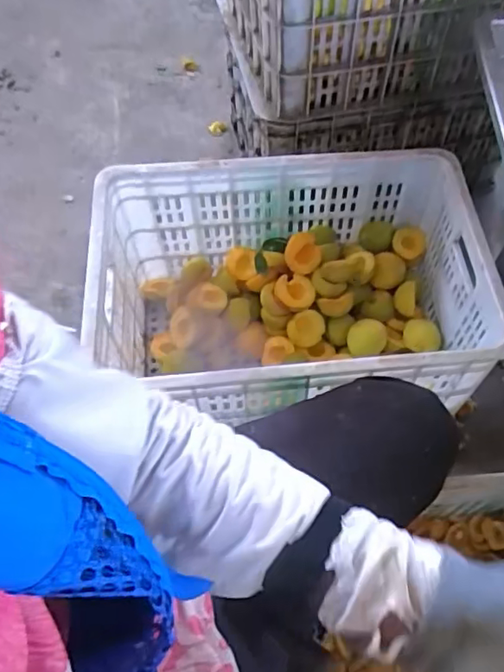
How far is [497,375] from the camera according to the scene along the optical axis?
0.931 metres

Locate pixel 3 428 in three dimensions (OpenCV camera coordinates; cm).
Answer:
(-8.3, 3.1, 19.9)

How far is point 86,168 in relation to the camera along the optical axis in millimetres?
1199

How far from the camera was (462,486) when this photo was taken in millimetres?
580

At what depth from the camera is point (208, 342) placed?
958mm

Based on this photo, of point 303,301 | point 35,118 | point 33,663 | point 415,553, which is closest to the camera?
point 33,663

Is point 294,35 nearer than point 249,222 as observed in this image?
Yes

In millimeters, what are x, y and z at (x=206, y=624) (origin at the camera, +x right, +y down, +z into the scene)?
(-33, 221, 436)

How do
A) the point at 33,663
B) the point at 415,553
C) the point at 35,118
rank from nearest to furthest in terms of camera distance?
the point at 33,663 < the point at 415,553 < the point at 35,118

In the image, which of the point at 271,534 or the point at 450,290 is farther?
the point at 450,290

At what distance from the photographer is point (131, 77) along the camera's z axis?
1.331 m

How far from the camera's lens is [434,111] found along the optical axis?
943 mm

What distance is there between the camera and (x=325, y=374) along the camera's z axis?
0.663m

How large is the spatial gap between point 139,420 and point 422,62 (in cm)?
76.9

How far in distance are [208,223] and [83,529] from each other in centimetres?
76.8

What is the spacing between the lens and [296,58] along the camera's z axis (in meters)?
0.798

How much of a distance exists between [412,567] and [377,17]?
745 mm

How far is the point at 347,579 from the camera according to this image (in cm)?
29.9

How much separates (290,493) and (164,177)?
2.068 feet

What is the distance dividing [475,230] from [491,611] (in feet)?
1.895

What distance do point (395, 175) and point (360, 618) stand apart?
71.9 cm

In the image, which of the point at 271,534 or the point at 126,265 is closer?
the point at 271,534

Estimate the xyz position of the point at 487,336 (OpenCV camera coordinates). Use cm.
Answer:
(31.8, 0.0, 73.6)
